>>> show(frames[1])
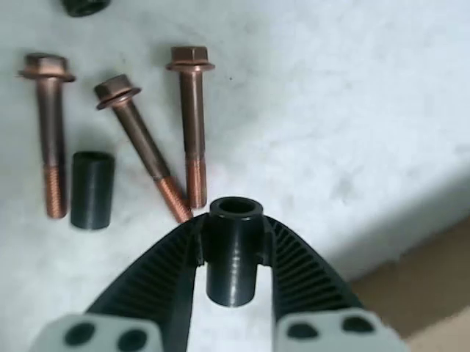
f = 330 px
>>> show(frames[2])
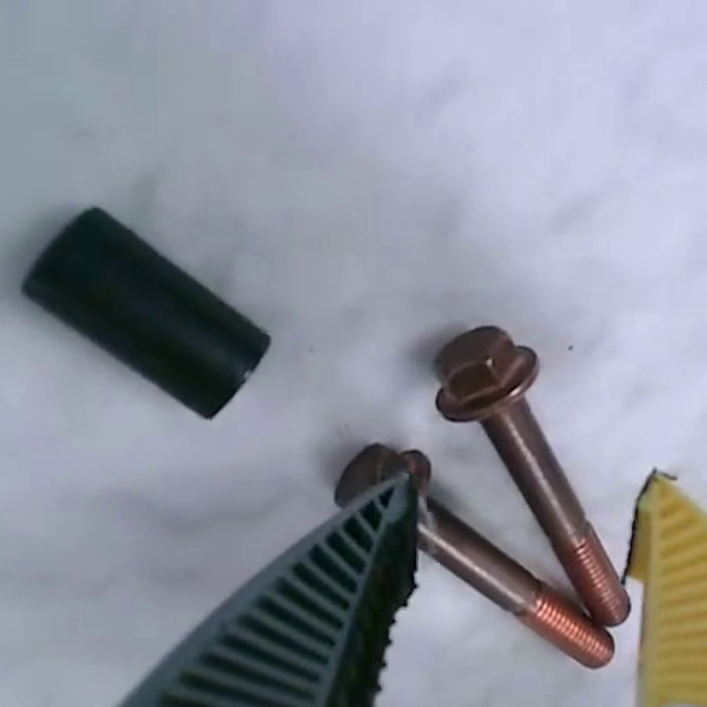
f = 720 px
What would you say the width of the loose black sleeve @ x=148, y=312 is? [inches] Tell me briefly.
Looks like 0.7 in.
